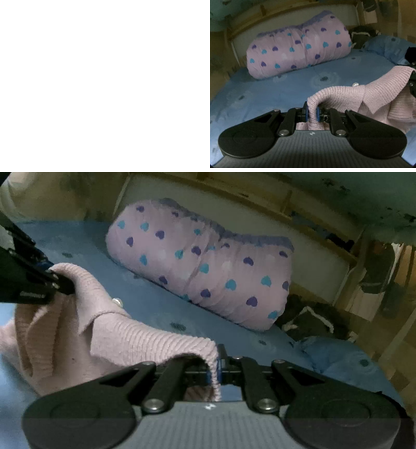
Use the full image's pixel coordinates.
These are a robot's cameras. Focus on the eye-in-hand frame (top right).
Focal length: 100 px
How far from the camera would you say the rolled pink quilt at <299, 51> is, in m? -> 0.647 m, roughly.
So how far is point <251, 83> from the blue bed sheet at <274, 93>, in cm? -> The distance is about 39.9 cm.
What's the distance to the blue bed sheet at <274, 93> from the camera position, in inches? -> Approximately 20.8 in.
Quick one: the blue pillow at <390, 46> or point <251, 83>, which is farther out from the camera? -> Point <251, 83> sits farther back.
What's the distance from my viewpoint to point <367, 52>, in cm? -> Somewhere near 77.4 cm.
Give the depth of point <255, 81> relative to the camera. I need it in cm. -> It's roughly 75.7 cm from the lens.
